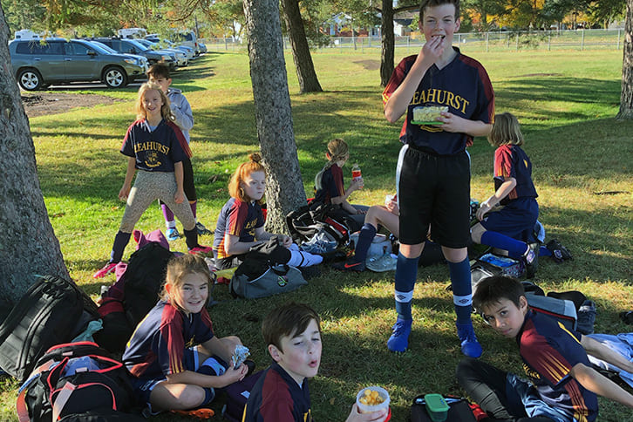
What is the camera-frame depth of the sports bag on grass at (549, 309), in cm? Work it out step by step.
Opposite edges: (528, 306), (577, 316)
Actual size parallel to the image plane: about 34.9 cm
Apparent size = sqrt((577 - 528)^2 + (316 - 306)^2) = 50 px
Focal length: about 500 px
Depth = focal length * actual size / apparent size = 500 * 34.9 / 50 = 349.0 cm
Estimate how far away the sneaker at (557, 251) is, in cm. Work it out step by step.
Opposite edges: (548, 241), (571, 260)
Actual size parallel to the image plane: about 28.7 cm
Apparent size = sqrt((571 - 548)^2 + (260 - 241)^2) = 30 px
Depth = focal length * actual size / apparent size = 500 * 28.7 / 30 = 478.3 cm
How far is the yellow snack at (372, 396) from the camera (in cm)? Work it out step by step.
Opposite edges: (358, 399), (384, 399)
Actual size parallel to the image plane: about 12.0 cm
Apparent size = 384 - 358 = 26 px
Depth = focal length * actual size / apparent size = 500 * 12.0 / 26 = 230.8 cm
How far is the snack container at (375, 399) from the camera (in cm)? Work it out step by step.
Opposite edges: (355, 399), (390, 399)
Actual size parallel to the image plane: about 15.8 cm
Apparent size = 390 - 355 = 35 px
Depth = focal length * actual size / apparent size = 500 * 15.8 / 35 = 225.7 cm
